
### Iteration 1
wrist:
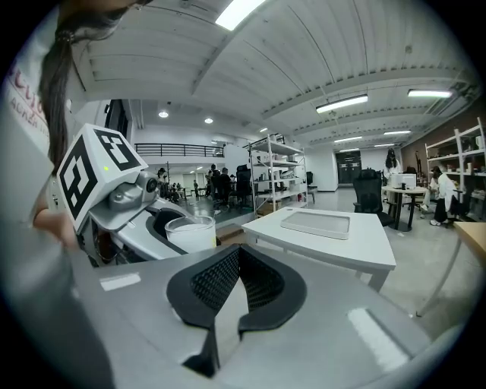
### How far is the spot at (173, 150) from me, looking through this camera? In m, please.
approx. 6.10 m

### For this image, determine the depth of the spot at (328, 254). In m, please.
approx. 0.33 m

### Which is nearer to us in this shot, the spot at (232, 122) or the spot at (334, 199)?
the spot at (334, 199)

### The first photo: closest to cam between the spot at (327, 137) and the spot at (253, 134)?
the spot at (327, 137)


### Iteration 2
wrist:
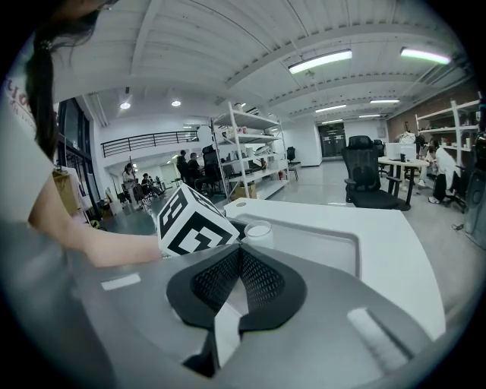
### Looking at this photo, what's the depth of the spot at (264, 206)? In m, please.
approx. 0.51 m

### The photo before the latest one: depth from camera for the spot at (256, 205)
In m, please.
approx. 2.70 m

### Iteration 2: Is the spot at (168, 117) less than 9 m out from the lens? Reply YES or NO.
YES

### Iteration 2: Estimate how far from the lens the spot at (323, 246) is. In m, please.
approx. 0.20 m

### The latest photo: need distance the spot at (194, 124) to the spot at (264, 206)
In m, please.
approx. 8.27 m

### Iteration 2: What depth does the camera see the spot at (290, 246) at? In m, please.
approx. 0.23 m

